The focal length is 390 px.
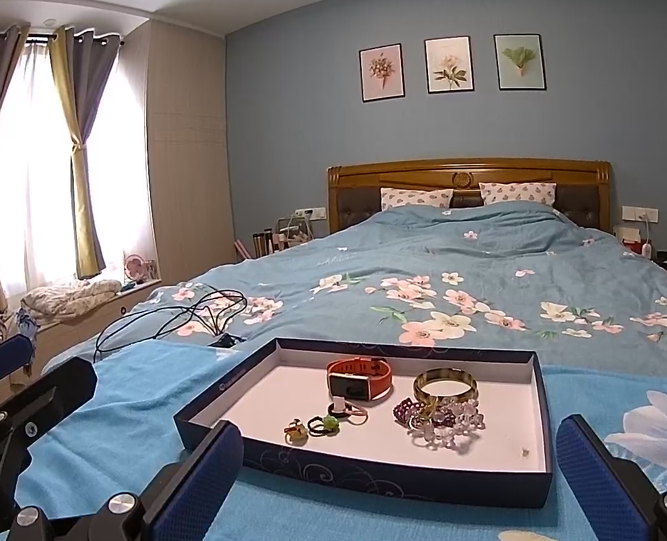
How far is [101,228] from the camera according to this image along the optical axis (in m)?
2.36

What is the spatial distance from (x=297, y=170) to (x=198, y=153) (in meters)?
0.79

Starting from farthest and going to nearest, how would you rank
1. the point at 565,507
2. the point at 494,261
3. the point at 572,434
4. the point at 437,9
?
1. the point at 437,9
2. the point at 494,261
3. the point at 565,507
4. the point at 572,434

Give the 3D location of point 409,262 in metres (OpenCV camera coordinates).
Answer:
(0.221, -0.023, 1.120)

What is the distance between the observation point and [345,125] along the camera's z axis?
2563 mm

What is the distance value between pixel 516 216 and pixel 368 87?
4.446ft

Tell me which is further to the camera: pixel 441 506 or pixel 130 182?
pixel 130 182

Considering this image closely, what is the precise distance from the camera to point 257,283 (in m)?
1.29

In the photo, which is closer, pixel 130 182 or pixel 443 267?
pixel 443 267

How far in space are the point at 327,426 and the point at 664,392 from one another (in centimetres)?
33.6

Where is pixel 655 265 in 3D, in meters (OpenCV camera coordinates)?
(1.146, -0.056, 1.044)

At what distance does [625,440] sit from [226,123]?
3.30 m

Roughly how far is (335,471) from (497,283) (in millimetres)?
891

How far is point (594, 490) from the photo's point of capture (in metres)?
0.07

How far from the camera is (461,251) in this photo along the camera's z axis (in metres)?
1.39

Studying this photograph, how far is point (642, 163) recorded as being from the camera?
1.73 meters

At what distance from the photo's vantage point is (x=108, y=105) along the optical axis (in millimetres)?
2292

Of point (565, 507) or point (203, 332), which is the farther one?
point (203, 332)

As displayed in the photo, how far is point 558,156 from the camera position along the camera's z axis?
6.504 ft

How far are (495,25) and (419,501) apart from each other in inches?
103.78

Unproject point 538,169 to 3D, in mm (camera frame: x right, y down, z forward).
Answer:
(1165, -625, 1989)

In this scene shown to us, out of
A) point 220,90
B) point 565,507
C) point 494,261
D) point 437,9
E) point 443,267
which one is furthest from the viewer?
point 220,90

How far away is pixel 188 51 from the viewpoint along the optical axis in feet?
8.26
